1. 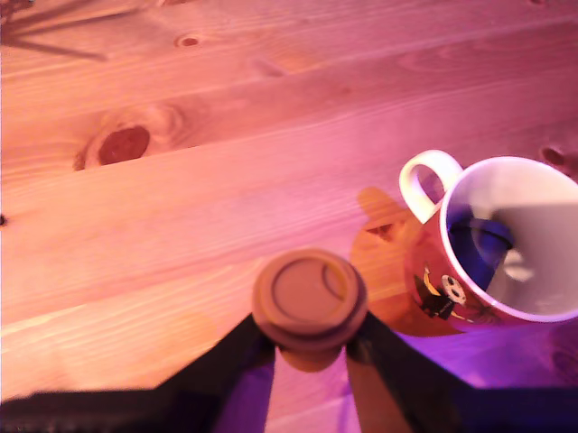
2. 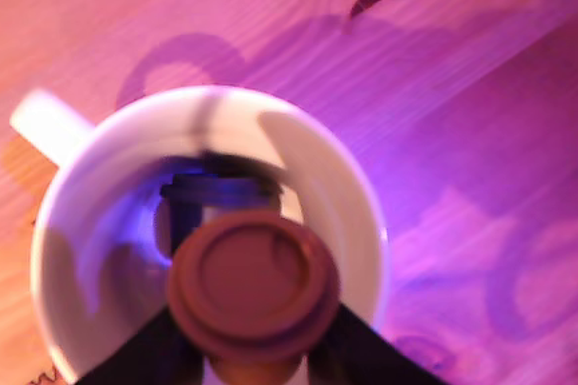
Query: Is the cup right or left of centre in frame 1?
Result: Right
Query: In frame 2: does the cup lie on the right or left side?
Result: Left
